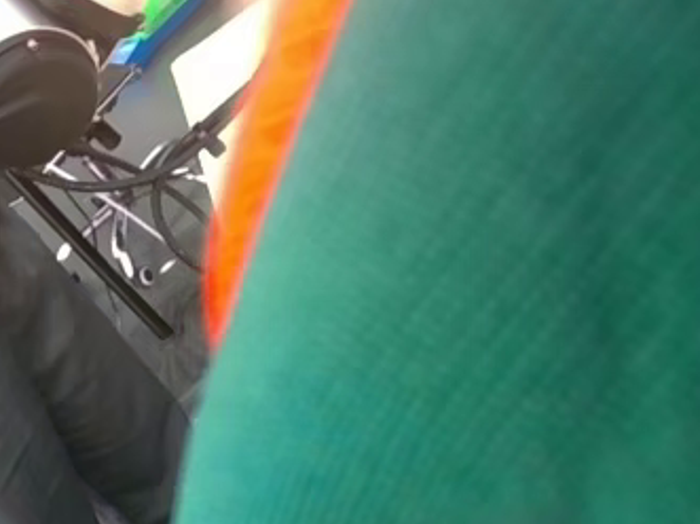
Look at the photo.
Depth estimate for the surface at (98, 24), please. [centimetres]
Roughly 35.8 centimetres.
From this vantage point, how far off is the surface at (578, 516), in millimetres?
56 millimetres.
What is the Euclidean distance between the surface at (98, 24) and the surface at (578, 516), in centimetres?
Around 34.7 centimetres, point to point.
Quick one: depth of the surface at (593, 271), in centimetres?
Somewhere near 5.2 centimetres.
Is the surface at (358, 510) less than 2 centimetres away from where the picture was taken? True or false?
False
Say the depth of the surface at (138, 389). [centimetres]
Roughly 85.5 centimetres from the viewpoint.
